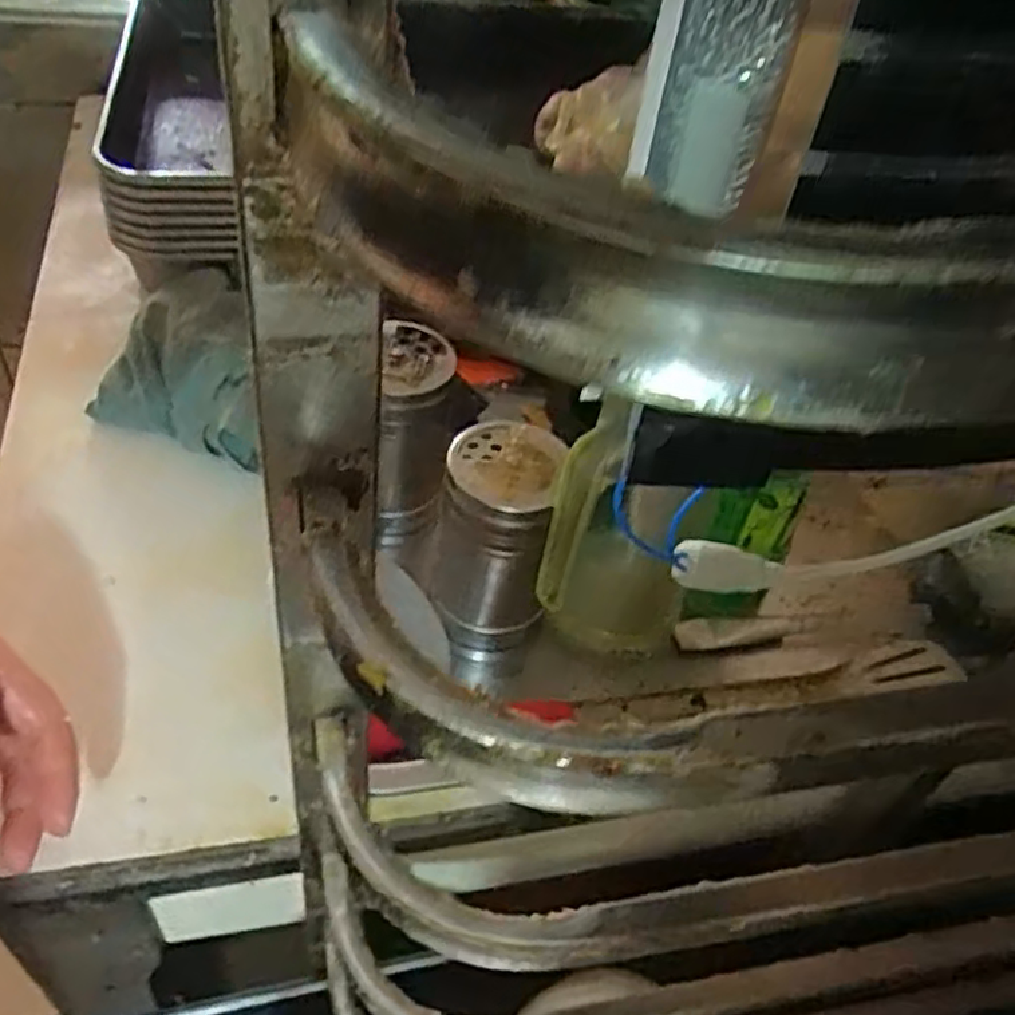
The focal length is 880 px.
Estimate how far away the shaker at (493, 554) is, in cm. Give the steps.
Edge pixels: (506, 419), (465, 682)
Physical span ≈ 13.5 cm
Span in the image = √((506 − 465)² + (682 − 419)²) = 266 px
Depth = focal length × physical span ÷ span in the image = 880 × 13.5 ÷ 266 = 44.7 cm
